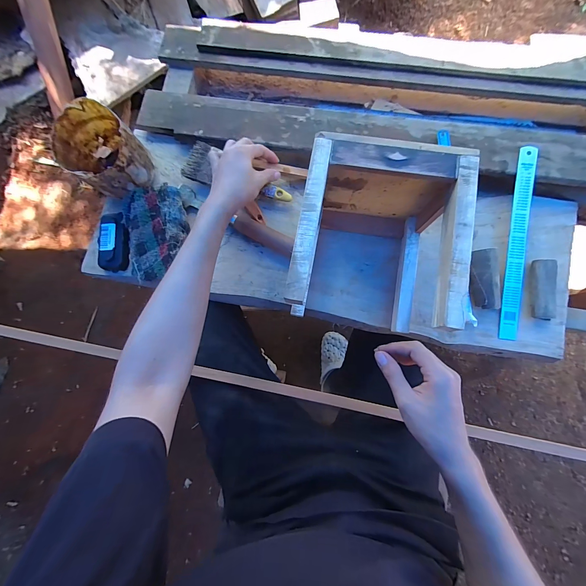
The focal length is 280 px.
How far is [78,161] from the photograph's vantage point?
1.617ft

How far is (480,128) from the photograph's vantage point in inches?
19.66

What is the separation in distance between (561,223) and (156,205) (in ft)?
2.33

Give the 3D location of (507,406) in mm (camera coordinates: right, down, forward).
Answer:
(801, 423, 1042)

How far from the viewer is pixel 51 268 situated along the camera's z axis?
4.137 ft

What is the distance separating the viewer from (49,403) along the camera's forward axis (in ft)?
3.71

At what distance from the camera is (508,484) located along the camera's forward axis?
986 millimetres

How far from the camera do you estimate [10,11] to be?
116.3 cm

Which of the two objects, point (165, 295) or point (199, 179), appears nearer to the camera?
point (165, 295)

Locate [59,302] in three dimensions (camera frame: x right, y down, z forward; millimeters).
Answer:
(-1050, 44, 1255)

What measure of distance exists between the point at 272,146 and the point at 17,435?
1.42 meters

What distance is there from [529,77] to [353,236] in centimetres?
42.9

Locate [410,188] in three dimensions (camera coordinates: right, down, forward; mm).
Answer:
(167, -149, 398)

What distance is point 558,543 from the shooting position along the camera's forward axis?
0.94 m

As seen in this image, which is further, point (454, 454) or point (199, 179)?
point (199, 179)

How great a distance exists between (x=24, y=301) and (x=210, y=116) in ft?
4.20

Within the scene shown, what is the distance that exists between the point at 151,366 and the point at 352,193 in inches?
14.48

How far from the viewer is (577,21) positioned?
128.7cm

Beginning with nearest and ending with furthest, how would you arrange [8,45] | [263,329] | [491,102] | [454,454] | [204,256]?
[454,454] < [204,256] < [491,102] < [263,329] < [8,45]

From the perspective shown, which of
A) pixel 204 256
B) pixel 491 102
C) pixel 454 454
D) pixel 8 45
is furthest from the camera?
pixel 8 45

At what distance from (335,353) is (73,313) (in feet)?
3.74

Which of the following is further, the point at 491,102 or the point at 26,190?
the point at 26,190

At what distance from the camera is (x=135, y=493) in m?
0.23
